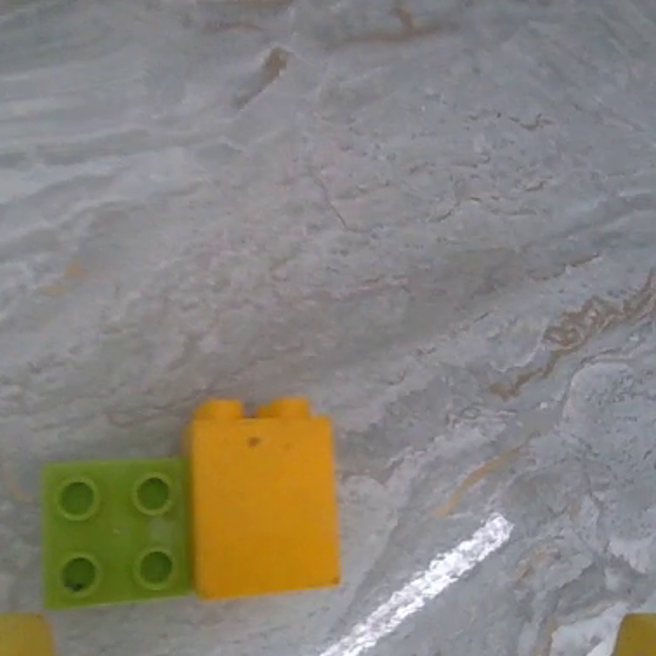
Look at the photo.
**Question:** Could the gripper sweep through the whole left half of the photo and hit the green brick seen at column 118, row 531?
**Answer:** yes

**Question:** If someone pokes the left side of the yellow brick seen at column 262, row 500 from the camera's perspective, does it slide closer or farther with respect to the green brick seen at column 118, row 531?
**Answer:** farther

